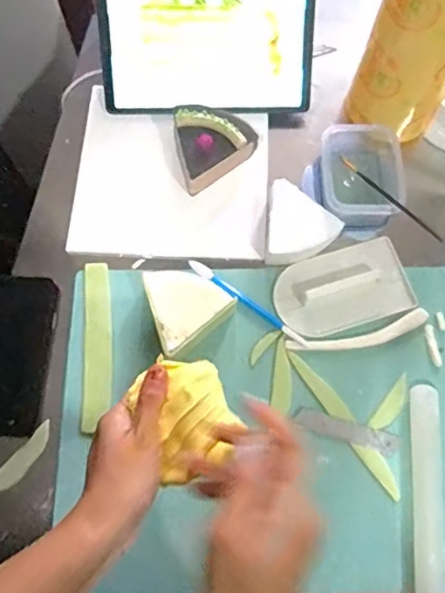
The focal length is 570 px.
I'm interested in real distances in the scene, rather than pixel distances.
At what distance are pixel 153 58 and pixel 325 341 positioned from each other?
1.178 feet

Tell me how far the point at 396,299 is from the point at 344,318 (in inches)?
2.31

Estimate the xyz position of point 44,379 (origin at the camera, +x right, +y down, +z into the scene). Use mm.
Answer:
(-173, 78, 577)

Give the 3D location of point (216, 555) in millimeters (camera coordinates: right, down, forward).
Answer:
(-3, 137, 335)

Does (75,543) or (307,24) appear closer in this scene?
(75,543)

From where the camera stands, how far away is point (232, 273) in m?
0.604

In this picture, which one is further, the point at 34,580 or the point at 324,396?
the point at 324,396

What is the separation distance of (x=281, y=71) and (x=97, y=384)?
38.5 cm

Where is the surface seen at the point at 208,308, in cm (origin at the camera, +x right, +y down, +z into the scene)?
(-1.4, 1.0, 55.2)

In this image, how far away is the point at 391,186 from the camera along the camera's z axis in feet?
2.052

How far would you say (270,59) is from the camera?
0.601 meters

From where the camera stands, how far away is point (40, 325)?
23.21 inches

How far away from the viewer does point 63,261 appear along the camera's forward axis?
0.600 metres

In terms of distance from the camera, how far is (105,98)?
0.632 m

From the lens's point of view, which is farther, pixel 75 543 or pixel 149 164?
pixel 149 164

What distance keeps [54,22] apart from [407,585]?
0.772 metres

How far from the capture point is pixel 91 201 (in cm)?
61.5

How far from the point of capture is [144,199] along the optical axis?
2.033 ft

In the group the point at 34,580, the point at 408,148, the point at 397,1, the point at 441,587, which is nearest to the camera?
the point at 34,580

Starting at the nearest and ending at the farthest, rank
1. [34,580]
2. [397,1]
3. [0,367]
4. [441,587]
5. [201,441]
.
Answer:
1. [34,580]
2. [201,441]
3. [397,1]
4. [441,587]
5. [0,367]

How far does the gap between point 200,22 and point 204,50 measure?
0.099 feet

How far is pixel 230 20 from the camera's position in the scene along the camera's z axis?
582mm

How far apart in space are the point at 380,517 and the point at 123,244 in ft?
1.175
